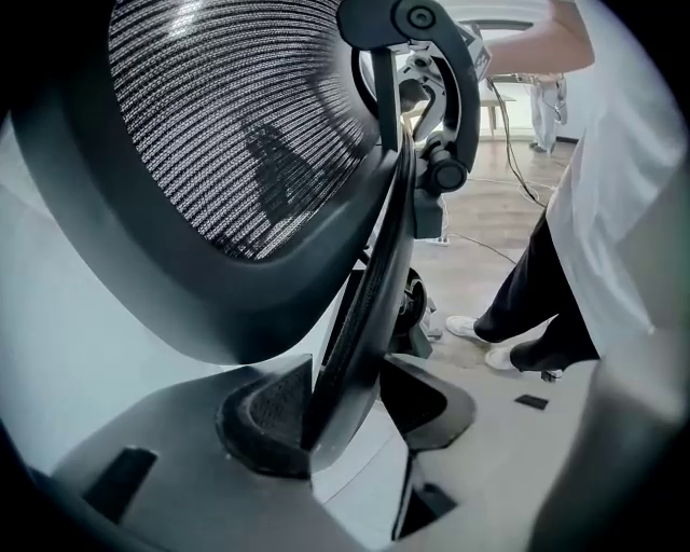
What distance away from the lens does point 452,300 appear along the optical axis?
100.1 centimetres

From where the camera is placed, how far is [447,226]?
1.296 m

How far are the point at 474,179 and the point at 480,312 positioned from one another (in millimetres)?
1542

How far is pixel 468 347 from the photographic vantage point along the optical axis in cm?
80.9

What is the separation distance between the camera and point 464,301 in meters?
0.952

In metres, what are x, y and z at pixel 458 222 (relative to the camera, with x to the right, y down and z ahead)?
(1.020, -0.475, 1.260)

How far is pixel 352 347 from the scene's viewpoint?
0.077 meters

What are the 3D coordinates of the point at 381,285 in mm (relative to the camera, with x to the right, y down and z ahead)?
(21, 6, 94)

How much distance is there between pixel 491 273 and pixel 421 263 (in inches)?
21.16

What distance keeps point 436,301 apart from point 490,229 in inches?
31.83

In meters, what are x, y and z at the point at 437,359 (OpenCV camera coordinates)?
(0.574, 0.531, 0.877)

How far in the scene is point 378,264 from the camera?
0.097 meters

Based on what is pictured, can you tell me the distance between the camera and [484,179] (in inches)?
52.10

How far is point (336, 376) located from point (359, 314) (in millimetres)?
33

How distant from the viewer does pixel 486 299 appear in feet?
2.868

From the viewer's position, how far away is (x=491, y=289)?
2.897ft
